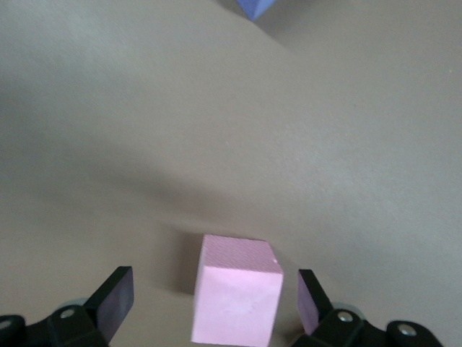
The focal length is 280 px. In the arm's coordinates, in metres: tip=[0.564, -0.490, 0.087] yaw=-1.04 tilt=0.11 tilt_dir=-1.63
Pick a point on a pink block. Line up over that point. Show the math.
Pink block: pixel (240, 274)
Going straight down, the gripper lands at: (212, 230)
Gap right in the picture ≈ 0.018 m
Gap up in the picture ≈ -0.014 m
Picture right, in the arm's axes = (cos(yaw), sin(yaw)) = (cos(-1.04), sin(-1.04)) = (0.506, -0.862)
Picture up, in the arm's axes = (-sin(yaw), cos(yaw)) = (0.862, 0.506)
Move = gap right × picture right + gap up × picture up = 0.018 × (0.506, -0.862) + (-0.014) × (0.862, 0.506) = (-0.003, -0.023) m
New position = tip + move = (0.564, -0.490) + (-0.003, -0.023) = (0.561, -0.513) m
Distance to move = √((-0.003)² + (-0.023)²) = 0.023 m
Lined up to begin with (within 0.02 m)? 0.023 ≥ 0.02, so no
